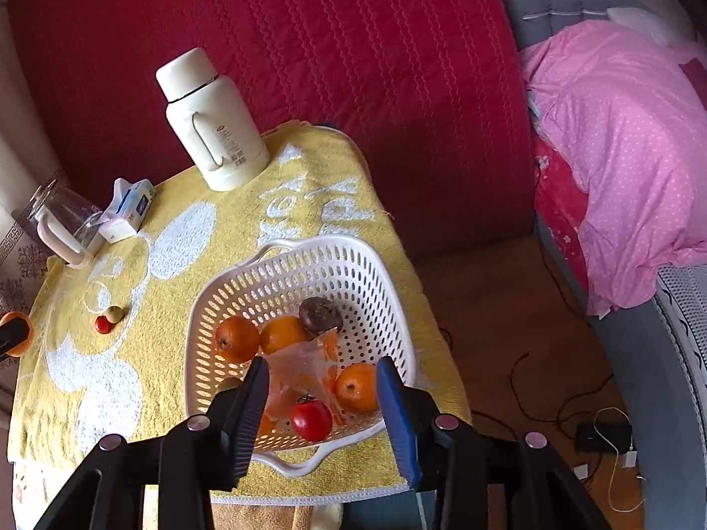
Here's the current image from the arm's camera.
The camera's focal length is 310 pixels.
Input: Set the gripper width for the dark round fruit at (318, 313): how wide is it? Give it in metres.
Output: approx. 0.035 m
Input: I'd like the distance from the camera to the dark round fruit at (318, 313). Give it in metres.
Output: approx. 0.255 m
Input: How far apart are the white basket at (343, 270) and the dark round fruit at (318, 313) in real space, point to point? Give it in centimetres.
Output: approx. 4.4 cm
